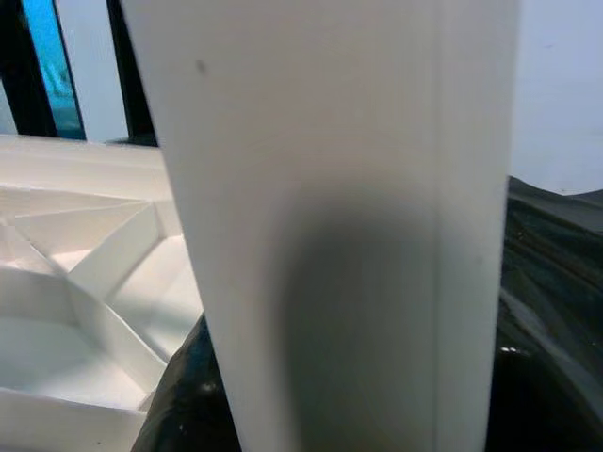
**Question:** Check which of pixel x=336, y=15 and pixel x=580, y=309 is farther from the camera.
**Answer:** The farther one is pixel x=580, y=309.

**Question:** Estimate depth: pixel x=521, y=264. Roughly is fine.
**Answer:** It's about 33 centimetres away.

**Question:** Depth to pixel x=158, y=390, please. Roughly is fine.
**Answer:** Somewhere near 6 centimetres.

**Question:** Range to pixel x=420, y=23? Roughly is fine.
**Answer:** Close to 4 centimetres.

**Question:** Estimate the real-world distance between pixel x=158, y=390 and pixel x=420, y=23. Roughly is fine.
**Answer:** Estimated: 6 centimetres.

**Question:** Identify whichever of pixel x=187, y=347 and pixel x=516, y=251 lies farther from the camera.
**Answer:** That's pixel x=516, y=251.

